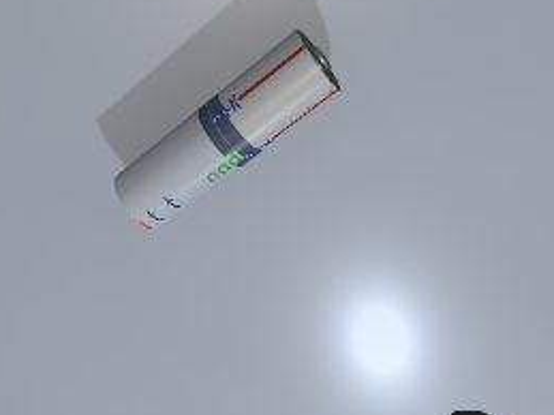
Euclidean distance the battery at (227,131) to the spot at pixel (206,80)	1 inch
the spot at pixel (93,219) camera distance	9 inches
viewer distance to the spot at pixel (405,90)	8 inches
